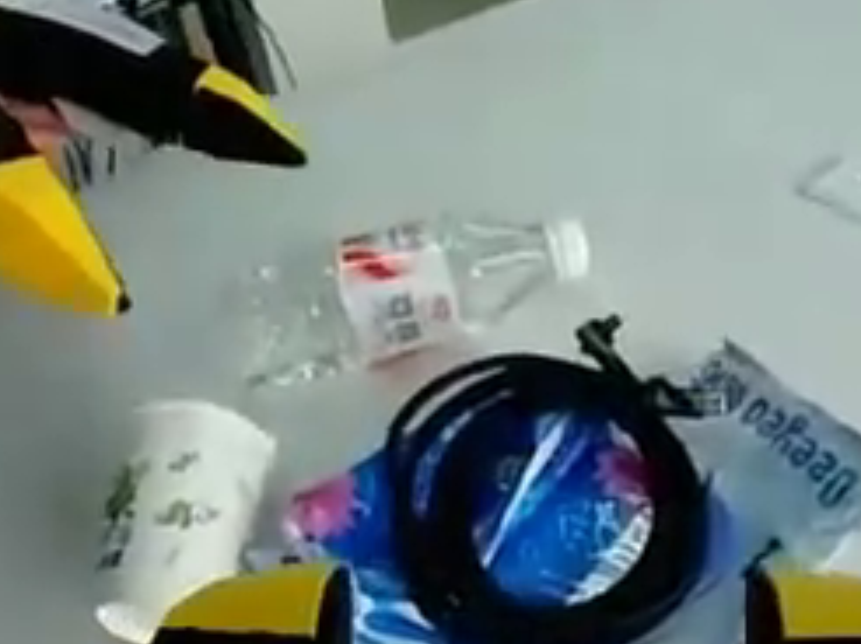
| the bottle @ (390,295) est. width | 5.6 cm |
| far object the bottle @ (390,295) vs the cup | the bottle |
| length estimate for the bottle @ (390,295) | 16.9 cm |
